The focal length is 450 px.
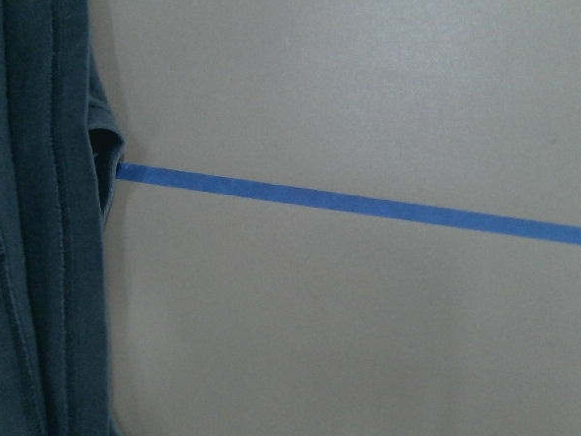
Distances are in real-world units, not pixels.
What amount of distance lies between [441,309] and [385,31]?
0.16 m

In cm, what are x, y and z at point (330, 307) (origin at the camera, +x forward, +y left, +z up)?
(24.4, -2.2, -4.8)

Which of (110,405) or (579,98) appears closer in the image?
(110,405)

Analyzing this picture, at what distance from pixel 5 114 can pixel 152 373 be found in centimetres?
16.0

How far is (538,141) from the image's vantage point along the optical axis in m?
0.26

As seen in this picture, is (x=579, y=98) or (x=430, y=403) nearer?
(x=430, y=403)

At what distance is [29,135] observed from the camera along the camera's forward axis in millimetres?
245

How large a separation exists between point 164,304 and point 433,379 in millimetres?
148

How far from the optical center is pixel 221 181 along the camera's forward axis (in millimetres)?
253

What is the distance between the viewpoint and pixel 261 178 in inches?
9.98

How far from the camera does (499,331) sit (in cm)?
24.2

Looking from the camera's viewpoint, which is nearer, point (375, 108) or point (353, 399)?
point (353, 399)

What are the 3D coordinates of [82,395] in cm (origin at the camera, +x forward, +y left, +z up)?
(22.6, 10.4, -8.8)

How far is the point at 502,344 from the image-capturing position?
0.791ft

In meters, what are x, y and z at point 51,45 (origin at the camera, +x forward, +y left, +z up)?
(0.252, 0.132, 0.095)

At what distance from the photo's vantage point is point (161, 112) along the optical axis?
10.19 inches

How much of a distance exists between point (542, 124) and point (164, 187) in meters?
0.22

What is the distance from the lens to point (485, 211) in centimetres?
25.2

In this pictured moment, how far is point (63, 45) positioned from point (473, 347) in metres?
0.28

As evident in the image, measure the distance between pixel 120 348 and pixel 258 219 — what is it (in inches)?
3.91

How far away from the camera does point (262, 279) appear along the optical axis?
0.25 metres
